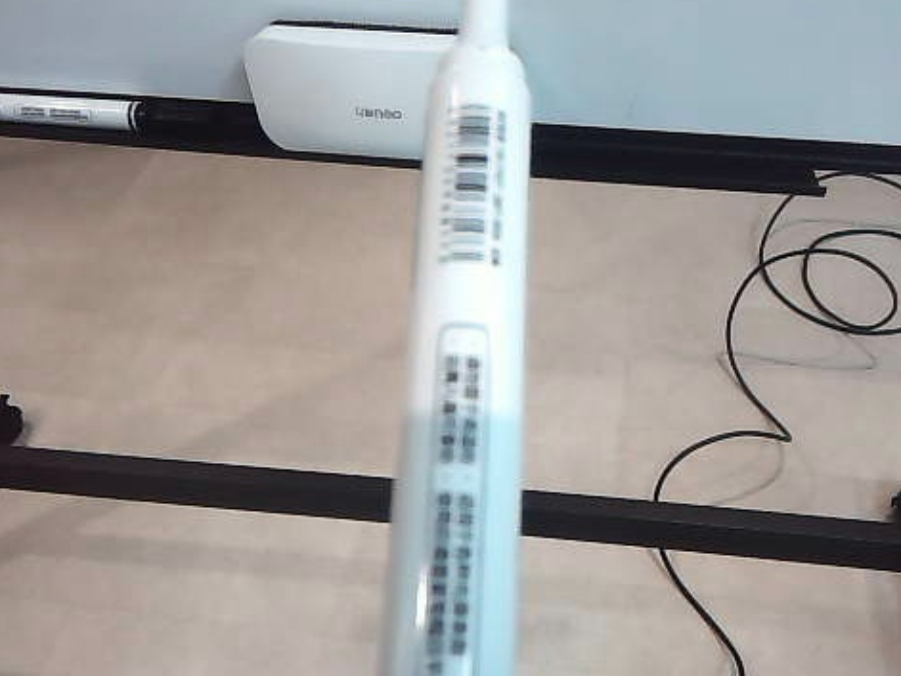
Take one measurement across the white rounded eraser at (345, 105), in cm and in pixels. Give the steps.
Real size ≈ 6.0 cm
Endpoints: (343, 153), (350, 23)
Size in pixels = √((350 - 343)² + (153 - 23)²) = 130 px
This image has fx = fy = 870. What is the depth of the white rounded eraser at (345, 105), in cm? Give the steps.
Distance from the camera = focal length · real size / size in pixels = 870 · 6.0 / 130 = 40.2 cm
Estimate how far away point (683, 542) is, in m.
0.715
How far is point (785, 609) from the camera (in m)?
1.003
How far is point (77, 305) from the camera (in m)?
1.373
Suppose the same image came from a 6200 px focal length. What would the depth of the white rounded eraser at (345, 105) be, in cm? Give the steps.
Distance from the camera = focal length · real size / size in pixels = 6200 · 6.0 / 130 = 286.2 cm
